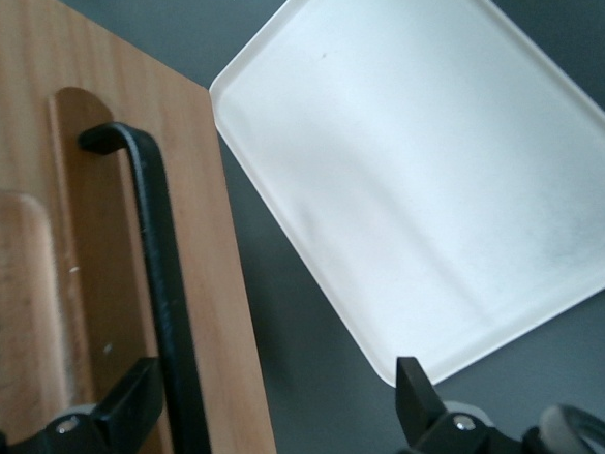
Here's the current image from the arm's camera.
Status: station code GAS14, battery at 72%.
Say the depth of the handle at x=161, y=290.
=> 0.14m
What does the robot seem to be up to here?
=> Possibly reaching for a handle or tray; it's unclear.
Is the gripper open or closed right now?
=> It looks open.
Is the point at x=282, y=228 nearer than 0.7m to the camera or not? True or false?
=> True
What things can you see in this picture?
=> A white tray, a wooden board with a black handle, a grey surface and black gripper fingers.
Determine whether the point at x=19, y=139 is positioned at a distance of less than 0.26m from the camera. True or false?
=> True
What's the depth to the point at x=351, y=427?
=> 0.38m
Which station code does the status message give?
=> The station code is GAS14.
